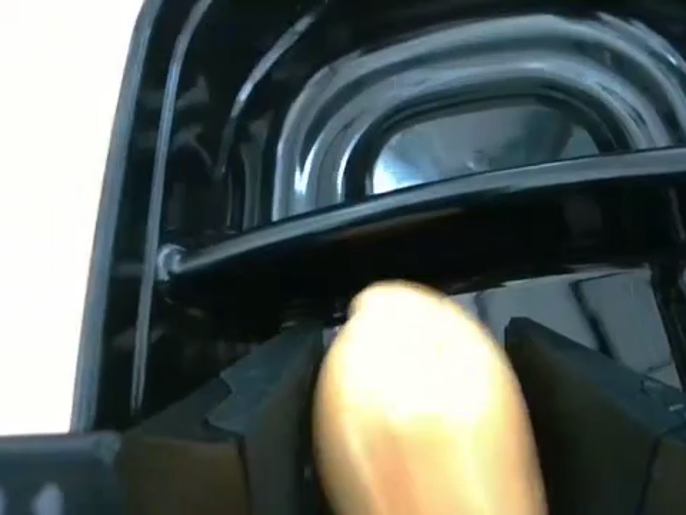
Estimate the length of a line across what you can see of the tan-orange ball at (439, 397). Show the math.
Actual span: about 3.9 cm
Edge pixels: (313, 397), (523, 397)
Apparent span = 523 - 313 = 210 px
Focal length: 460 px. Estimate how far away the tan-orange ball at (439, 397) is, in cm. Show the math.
Depth = focal length * actual span / apparent span = 460 * 3.9 / 210 = 8.5 cm
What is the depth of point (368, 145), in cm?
15.0
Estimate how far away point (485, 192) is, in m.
0.089
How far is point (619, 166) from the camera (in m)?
0.086
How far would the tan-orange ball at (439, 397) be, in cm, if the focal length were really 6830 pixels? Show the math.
Depth = focal length * actual span / apparent span = 6830 * 3.9 / 210 = 126.8 cm
